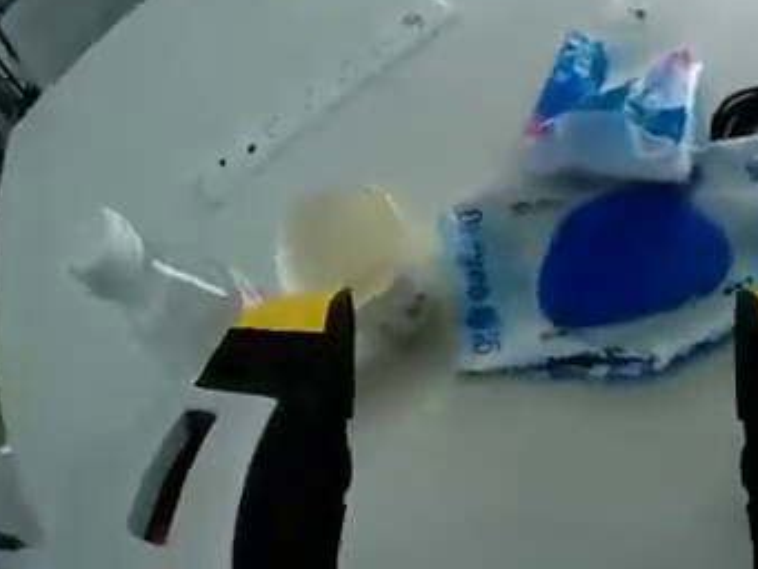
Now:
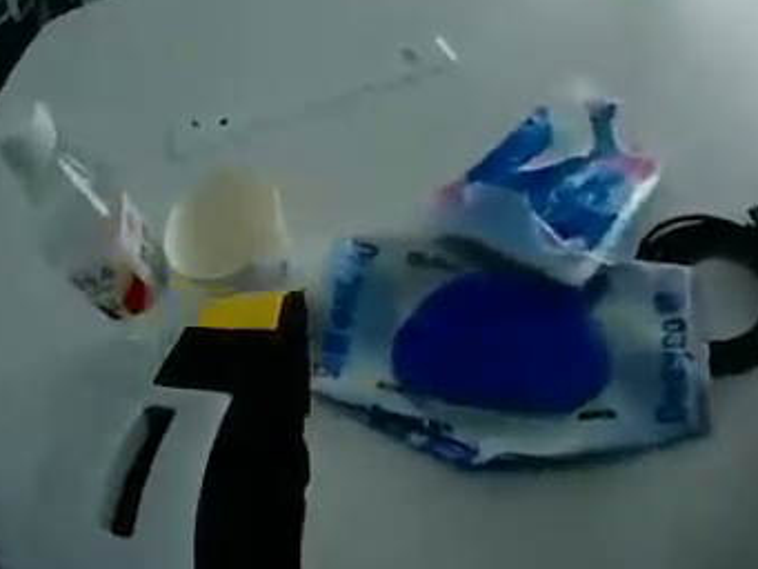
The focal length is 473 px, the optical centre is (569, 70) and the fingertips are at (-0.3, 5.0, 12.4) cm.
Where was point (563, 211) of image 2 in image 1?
[642, 116]
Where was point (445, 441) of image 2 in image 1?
[623, 362]
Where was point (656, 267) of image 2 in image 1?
[736, 143]
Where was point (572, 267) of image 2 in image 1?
[671, 165]
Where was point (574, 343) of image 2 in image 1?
[691, 232]
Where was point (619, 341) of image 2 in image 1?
[729, 217]
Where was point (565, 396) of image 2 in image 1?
[701, 281]
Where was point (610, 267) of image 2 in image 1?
[702, 154]
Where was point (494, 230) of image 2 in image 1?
[597, 152]
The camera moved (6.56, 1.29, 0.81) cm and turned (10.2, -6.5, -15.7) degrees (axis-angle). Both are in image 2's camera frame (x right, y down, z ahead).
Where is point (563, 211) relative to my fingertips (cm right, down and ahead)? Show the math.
Same point in image 1: (642, 116)
Lens distortion: small
Corrected for the turn = (642, 116) rotated by (-10.2, 6.5, 15.7) degrees = (673, 232)
Shift in x = 673 - 563 = 110 px
Pixels from centre = 673 - 569 = 104 px
Depth = (focal length * move right - pixels from centre * move ahead) / shift = (473 * 6.56 - 104 * 0.81) / 110 = (3102.88 - 84.24) / 110 = 3018.64 / 110 = 27.4 cm
Right of the camera: about -0.4 cm
Down from the camera: about 8.4 cm
From the fingertips = (right, down, depth) - fingertips = (-0.4, 8.4, 27.4) - (-0.3, 5.0, 12.4) = (-0.1, 3.4, 15.0) cm
Would closing now pinch that exact spot? no
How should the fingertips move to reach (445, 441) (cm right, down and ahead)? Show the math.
Same point in image 1: (623, 362)
Lens distortion: too large to triangulate
Depth by eye: about 18.3 cm
Right of the camera: about -6.4 cm
Down from the camera: about 19.2 cm
From the fingertips = (right, down, depth) - fingertips = (-6.4, 19.2, 18.3) - (-0.3, 5.0, 12.4) = (-6.1, 14.2, 5.9) cm
Would closing now pinch that exact spot? no
